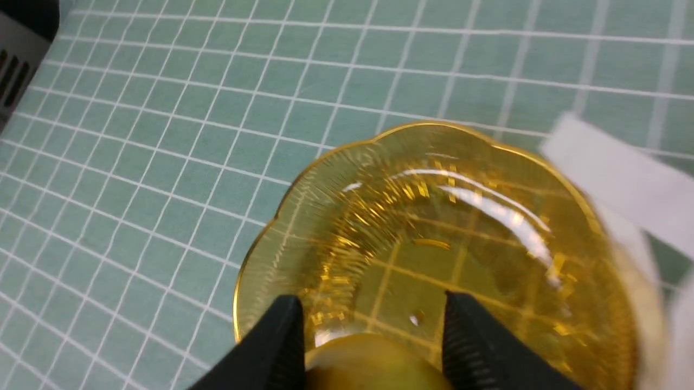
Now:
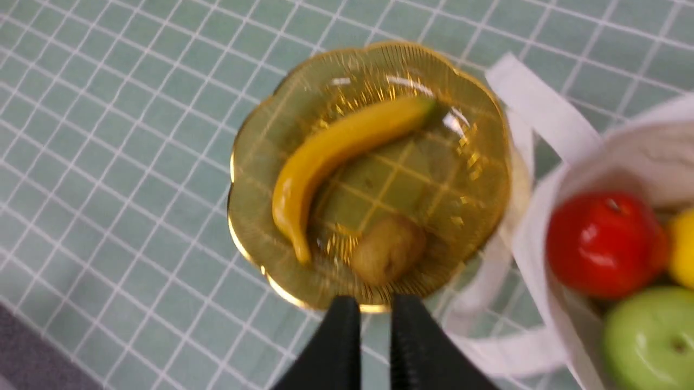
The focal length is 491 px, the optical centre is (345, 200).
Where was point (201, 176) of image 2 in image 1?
[208, 334]
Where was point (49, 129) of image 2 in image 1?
[44, 294]
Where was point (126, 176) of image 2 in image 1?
[124, 345]
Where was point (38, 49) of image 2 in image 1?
[33, 202]
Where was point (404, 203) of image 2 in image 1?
hidden
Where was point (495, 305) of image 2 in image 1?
out of view
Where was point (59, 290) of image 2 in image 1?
out of view
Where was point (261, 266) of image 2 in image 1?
out of view
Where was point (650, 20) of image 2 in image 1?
out of view
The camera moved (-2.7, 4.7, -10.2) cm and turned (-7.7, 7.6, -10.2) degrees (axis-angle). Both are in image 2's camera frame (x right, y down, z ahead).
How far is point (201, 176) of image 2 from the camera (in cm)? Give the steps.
In image 1: (208, 334)
Lens distortion: small
Without the rotation = (208, 334) rotated by (7.7, -7.6, 10.2) degrees = (123, 238)
Parallax in x = 123 - 201 = -78 px
Pixels from centre = 123 - 345 = -222 px
Depth = (focal length × move right - pixels from centre × move ahead) / parallax = (491 × (-2.7) - (-222) × (-10.2)) / (-78) = (-1325.7 - 2264.4) / (-78) = -3590.1 / (-78) = 46.0 cm
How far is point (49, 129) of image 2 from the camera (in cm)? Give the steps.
In image 1: (44, 294)
Lens distortion: small
Without the rotation = (44, 294) rotated by (7.7, -7.6, 10.2) degrees = (-58, 168)
Parallax in x = -58 - 49 = -107 px
Pixels from centre = -58 - 345 = -403 px
Depth = (focal length × move right - pixels from centre × move ahead) / parallax = (491 × (-2.7) - (-403) × (-10.2)) / (-107) = (-1325.7 - 4110.6) / (-107) = -5436.3 / (-107) = 50.8 cm
